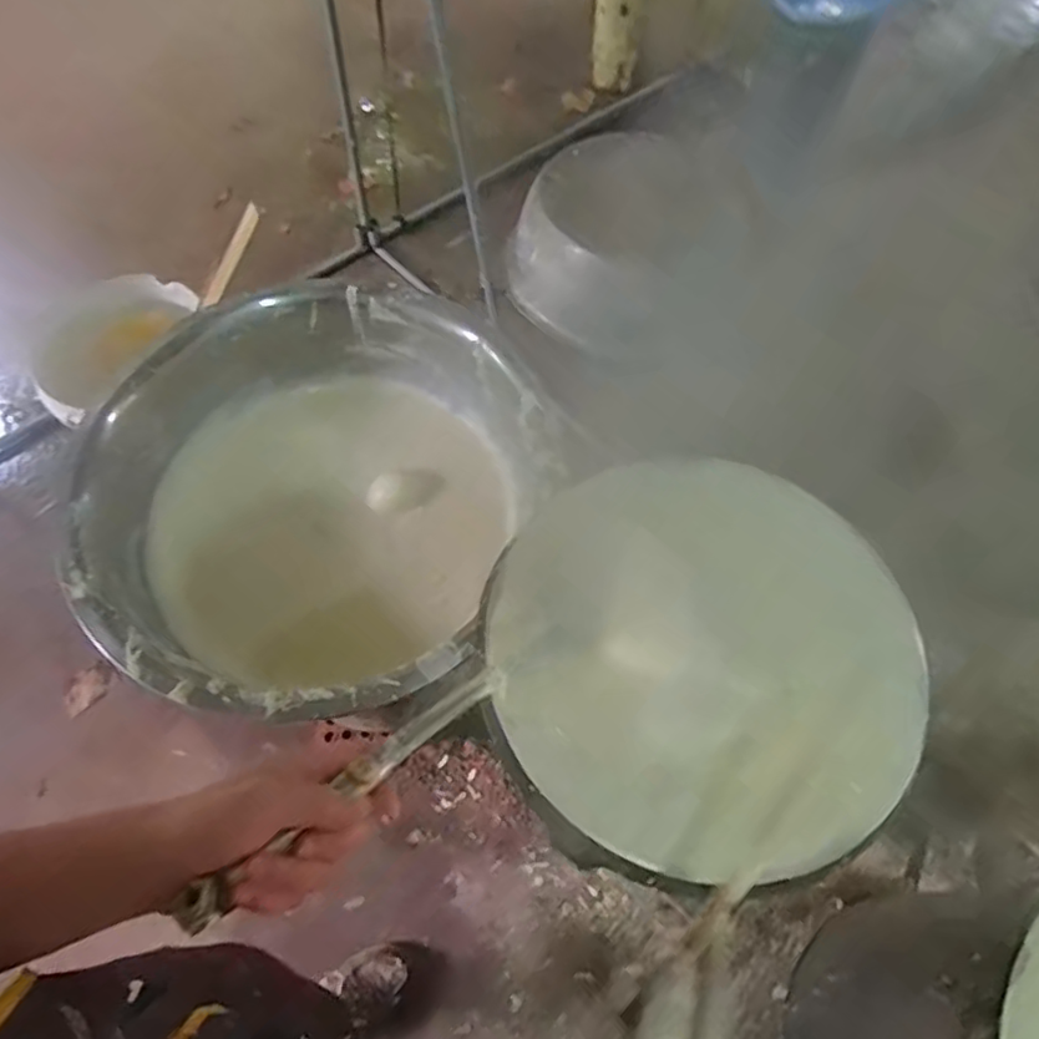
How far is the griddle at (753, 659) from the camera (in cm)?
63.4
